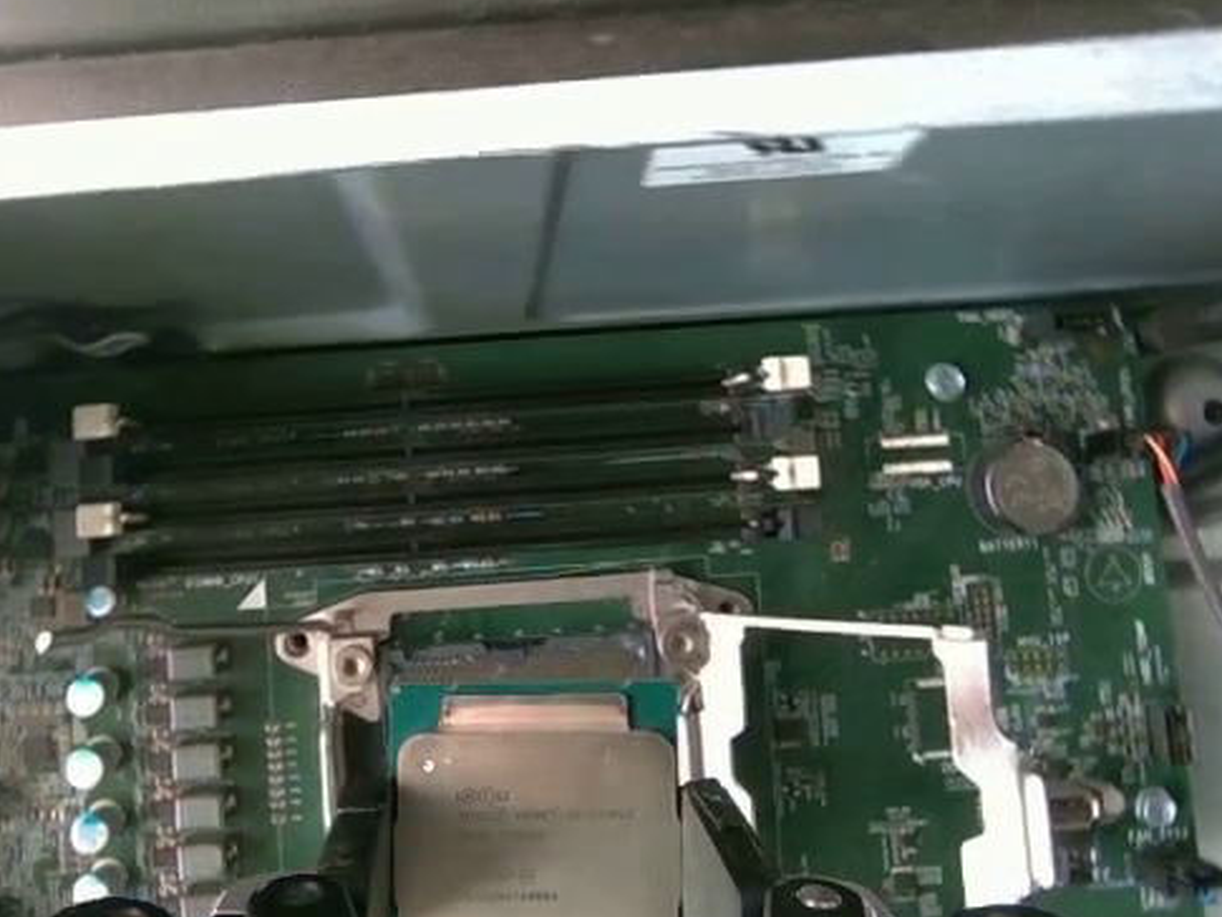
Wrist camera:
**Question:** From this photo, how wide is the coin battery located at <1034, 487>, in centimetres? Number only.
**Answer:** 2.3

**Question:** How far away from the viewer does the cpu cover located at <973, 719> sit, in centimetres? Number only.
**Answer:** 16.3

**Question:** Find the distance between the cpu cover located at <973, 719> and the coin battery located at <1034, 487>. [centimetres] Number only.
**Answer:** 7.1

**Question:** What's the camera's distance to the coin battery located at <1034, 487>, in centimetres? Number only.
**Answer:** 21.2

